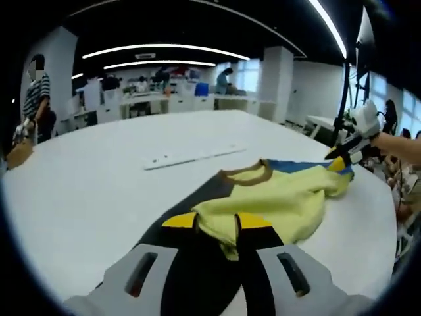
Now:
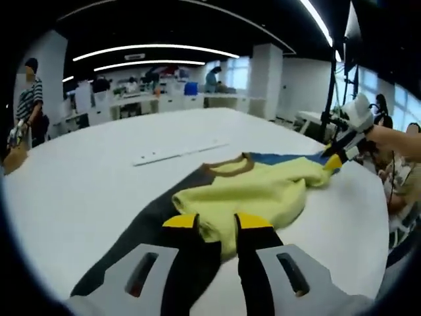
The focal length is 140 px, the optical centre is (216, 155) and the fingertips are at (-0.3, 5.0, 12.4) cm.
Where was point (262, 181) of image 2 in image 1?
[284, 192]
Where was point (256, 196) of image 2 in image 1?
[278, 208]
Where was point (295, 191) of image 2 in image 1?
[316, 202]
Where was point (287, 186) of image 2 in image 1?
[308, 197]
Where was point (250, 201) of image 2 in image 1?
[271, 213]
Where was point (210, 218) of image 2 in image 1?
[233, 233]
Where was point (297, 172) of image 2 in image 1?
[316, 182]
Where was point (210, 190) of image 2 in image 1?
[230, 202]
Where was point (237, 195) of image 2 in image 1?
[258, 207]
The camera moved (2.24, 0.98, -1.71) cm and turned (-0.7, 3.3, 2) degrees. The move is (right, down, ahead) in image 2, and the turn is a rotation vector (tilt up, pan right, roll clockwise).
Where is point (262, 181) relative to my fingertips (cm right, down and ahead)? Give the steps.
In image 1: (284, 192)
Lens distortion: too large to triangulate
Depth ~ 21.5 cm
Right of the camera ~ 7.5 cm
Down from the camera ~ 4.2 cm
From the fingertips = (right, down, depth) - fingertips = (7.5, 4.2, 21.5) - (-0.3, 5.0, 12.4) = (7.8, -0.8, 9.1) cm
Would the fingertips close on that exact spot? no
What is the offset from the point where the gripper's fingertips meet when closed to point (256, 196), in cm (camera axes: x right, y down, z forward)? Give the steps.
In image 1: (278, 208)
Lens distortion: too large to triangulate
Depth ~ 20.3 cm
Right of the camera ~ 6.3 cm
Down from the camera ~ 6.4 cm
From the fingertips = (right, down, depth) - fingertips = (6.3, 6.4, 20.3) - (-0.3, 5.0, 12.4) = (6.6, 1.4, 7.9) cm
Would the fingertips close on that exact spot? no
